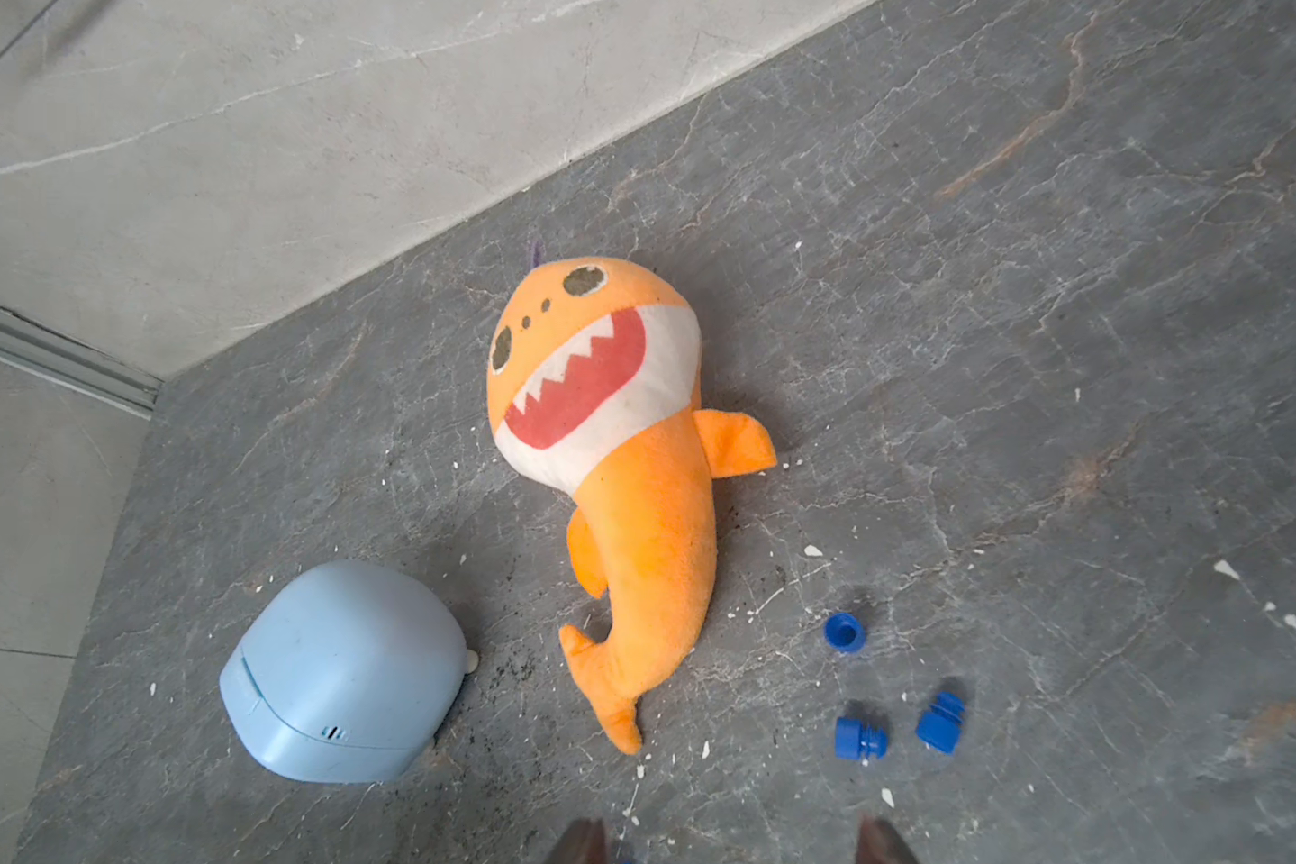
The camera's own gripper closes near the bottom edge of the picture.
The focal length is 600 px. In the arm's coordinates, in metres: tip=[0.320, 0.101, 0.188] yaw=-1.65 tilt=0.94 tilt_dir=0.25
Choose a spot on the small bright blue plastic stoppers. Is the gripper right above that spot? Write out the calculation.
Small bright blue plastic stoppers: at (858, 738)
Spot straight below the gripper: (912, 806)
Gap right in the picture: about -0.017 m
Gap up in the picture: about 0.024 m
Picture right, in the arm's axes = (cos(yaw), sin(yaw)) = (cos(-1.65), sin(-1.65)) = (-0.079, -0.997)
Picture up, in the arm's axes = (-sin(yaw), cos(yaw)) = (0.997, -0.079)
Move = gap right * picture right + gap up * picture up = -0.017 * (-0.079, -0.997) + 0.024 * (0.997, -0.079) = (0.025, 0.015) m
Target = tip + move = (0.320, 0.101) + (0.025, 0.015) = (0.345, 0.116) m
Length of the move = sqrt(0.025^2 + 0.015^2) = 0.029 m
Lined up (within 0.02 m)? 0.029 >= 0.02, so no
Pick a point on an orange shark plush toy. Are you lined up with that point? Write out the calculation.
Orange shark plush toy: at (641, 521)
Spot straight below the gripper: (912, 806)
Gap right in the picture: about -0.098 m
Gap up in the picture: about 0.107 m
Picture right, in the arm's axes = (cos(yaw), sin(yaw)) = (cos(-1.65), sin(-1.65)) = (-0.079, -0.997)
Picture up, in the arm's axes = (-sin(yaw), cos(yaw)) = (0.997, -0.079)
Move = gap right * picture right + gap up * picture up = -0.098 * (-0.079, -0.997) + 0.107 * (0.997, -0.079) = (0.114, 0.089) m
Target = tip + move = (0.320, 0.101) + (0.114, 0.089) = (0.434, 0.190) m
Length of the move = sqrt(0.114^2 + 0.089^2) = 0.145 m
Lined up (within 0.02 m)? 0.145 >= 0.02, so no
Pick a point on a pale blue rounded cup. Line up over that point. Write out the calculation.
Pale blue rounded cup: at (341, 669)
Spot straight below the gripper: (912, 806)
Gap right in the picture: about -0.244 m
Gap up in the picture: about 0.051 m
Picture right, in the arm's axes = (cos(yaw), sin(yaw)) = (cos(-1.65), sin(-1.65)) = (-0.079, -0.997)
Picture up, in the arm's axes = (-sin(yaw), cos(yaw)) = (0.997, -0.079)
Move = gap right * picture right + gap up * picture up = -0.244 * (-0.079, -0.997) + 0.051 * (0.997, -0.079) = (0.070, 0.239) m
Target = tip + move = (0.320, 0.101) + (0.070, 0.239) = (0.390, 0.340) m
Length of the move = sqrt(0.070^2 + 0.239^2) = 0.249 m
Lined up before moving (within 0.02 m)? 0.249 >= 0.02, so no
